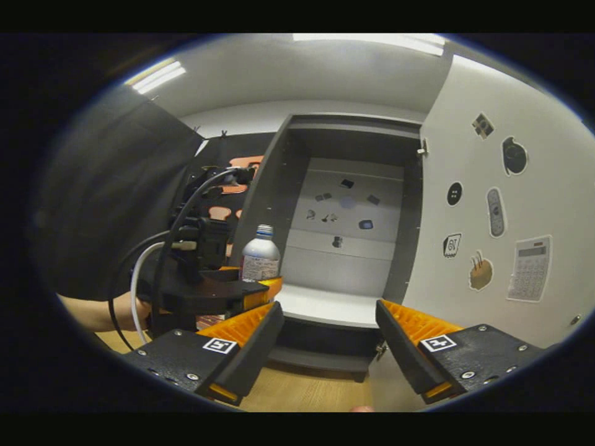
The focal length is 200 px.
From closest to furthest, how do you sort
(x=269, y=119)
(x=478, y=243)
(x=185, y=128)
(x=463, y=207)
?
(x=478, y=243) → (x=463, y=207) → (x=185, y=128) → (x=269, y=119)

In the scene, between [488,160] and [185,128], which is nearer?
[488,160]

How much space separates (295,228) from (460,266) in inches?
21.96

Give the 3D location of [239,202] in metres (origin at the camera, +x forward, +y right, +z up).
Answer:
(0.954, -0.292, 0.117)

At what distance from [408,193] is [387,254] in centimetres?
23.7

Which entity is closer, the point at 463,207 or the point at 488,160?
the point at 488,160

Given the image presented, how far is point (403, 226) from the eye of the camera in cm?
52.9

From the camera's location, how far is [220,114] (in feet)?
5.96

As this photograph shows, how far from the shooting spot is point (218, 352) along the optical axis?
6.5 centimetres

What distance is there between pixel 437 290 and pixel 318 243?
0.47 metres

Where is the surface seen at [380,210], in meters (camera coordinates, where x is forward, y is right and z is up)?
(0.631, 0.282, 0.051)

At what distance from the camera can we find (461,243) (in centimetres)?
17.1

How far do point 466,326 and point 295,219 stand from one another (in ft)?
2.03

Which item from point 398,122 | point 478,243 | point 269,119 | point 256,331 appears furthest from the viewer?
point 269,119

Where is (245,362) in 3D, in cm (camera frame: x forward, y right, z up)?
(6.8, -2.8, -7.3)

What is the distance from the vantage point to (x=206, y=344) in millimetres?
69

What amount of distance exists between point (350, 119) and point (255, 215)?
0.39 meters

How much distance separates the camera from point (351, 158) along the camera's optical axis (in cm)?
66.9

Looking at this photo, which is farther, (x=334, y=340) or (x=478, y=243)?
(x=334, y=340)

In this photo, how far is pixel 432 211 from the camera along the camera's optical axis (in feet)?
0.92

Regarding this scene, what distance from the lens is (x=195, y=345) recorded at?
6.6 centimetres

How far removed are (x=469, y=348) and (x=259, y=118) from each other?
2.07 meters

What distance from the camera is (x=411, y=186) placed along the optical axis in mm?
493
